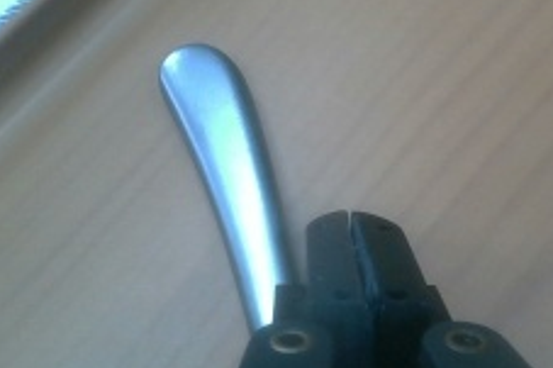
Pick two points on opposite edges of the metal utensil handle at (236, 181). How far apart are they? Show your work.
Actual size: about 1.5 cm
Edge pixels: (207, 192), (271, 169)
Apparent size = sqrt((271 - 207)^2 + (192 - 169)^2) = 68 px
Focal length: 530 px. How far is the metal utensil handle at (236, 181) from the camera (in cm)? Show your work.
Depth = focal length * actual size / apparent size = 530 * 1.5 / 68 = 11.7 cm
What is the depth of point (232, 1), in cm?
13.1
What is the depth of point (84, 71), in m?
0.125
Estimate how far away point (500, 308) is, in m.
0.114
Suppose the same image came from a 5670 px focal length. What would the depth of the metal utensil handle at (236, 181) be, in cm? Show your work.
Depth = focal length * actual size / apparent size = 5670 * 1.5 / 68 = 125.1 cm
